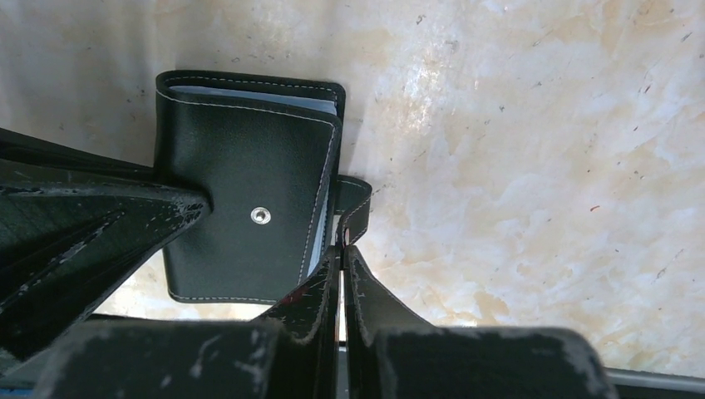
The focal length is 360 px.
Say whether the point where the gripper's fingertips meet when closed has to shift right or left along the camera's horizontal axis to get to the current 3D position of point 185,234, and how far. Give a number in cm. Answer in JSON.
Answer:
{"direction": "left", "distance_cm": 7.1}

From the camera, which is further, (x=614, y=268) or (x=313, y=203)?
(x=614, y=268)

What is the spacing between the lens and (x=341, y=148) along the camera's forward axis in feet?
0.503

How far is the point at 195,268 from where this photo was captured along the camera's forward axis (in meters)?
0.170

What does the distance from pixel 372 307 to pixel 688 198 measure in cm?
21.3

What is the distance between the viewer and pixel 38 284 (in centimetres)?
11.0

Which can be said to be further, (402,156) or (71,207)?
(402,156)

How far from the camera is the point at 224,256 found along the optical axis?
0.552ft

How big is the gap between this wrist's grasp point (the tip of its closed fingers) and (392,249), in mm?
54

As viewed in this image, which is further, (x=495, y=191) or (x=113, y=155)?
(x=495, y=191)

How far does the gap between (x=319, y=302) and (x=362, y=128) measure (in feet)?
0.319

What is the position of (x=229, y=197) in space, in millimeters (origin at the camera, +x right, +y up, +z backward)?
(-53, 2, -153)

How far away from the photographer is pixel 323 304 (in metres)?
0.086

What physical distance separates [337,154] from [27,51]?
0.417 feet

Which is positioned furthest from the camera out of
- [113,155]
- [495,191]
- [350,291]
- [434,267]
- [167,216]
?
[434,267]

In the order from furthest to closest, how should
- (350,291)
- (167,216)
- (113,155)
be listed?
1. (113,155)
2. (167,216)
3. (350,291)

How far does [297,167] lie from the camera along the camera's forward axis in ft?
0.489

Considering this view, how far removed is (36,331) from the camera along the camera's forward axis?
4.42 inches

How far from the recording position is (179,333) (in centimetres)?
3.3

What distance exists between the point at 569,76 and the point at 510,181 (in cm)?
5.4

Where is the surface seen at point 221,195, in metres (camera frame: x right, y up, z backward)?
(-0.056, 0.003, -0.153)

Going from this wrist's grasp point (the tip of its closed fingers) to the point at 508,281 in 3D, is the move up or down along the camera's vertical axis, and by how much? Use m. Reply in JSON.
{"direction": "down", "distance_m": 0.027}

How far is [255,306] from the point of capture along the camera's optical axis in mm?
206

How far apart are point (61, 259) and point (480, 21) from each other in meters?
0.175

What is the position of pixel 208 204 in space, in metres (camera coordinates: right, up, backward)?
(-0.062, -0.001, -0.153)

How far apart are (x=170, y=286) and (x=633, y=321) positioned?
0.941 feet

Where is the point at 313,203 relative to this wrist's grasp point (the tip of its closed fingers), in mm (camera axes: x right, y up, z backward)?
(-13, 20, -10)
